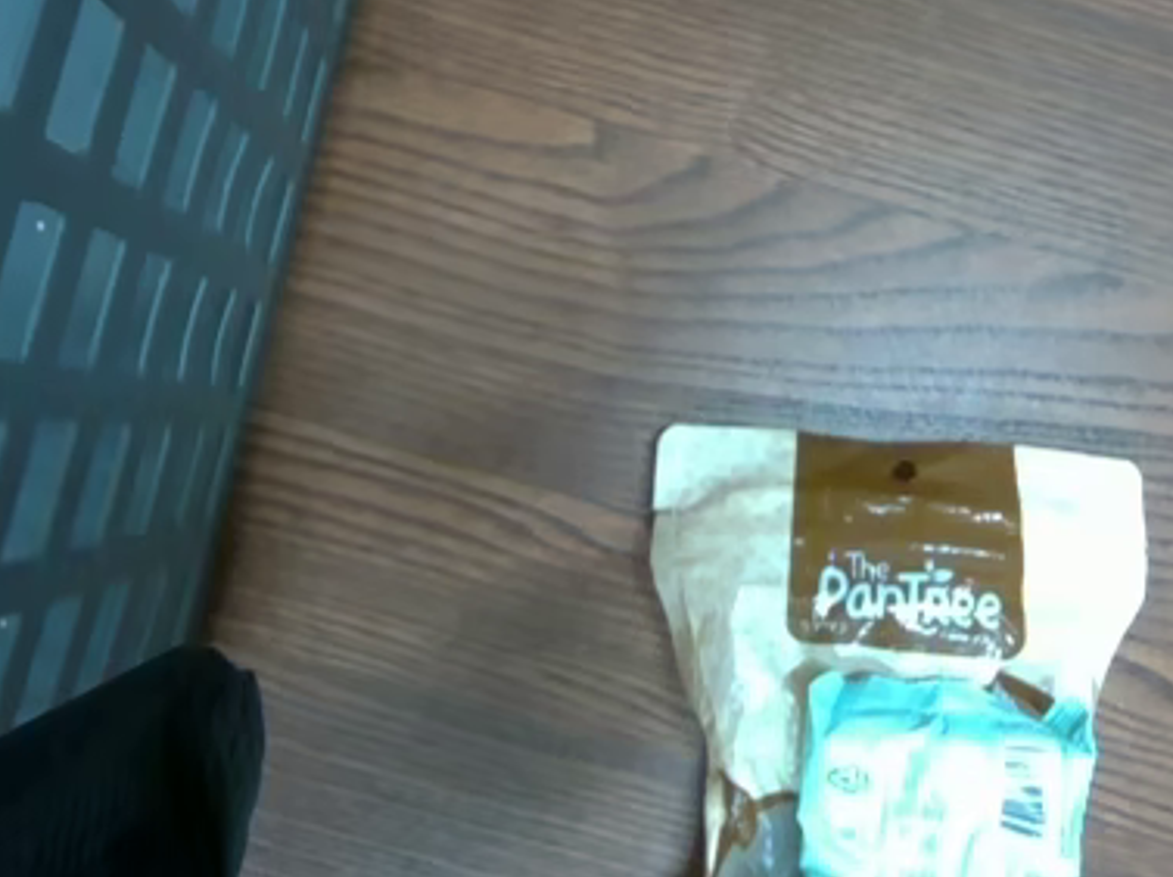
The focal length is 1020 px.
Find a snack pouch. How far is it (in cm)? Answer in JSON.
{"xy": [900, 580], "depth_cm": 29.6}
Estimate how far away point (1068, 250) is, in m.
0.348
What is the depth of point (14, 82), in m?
0.153
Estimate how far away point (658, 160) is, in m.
0.344
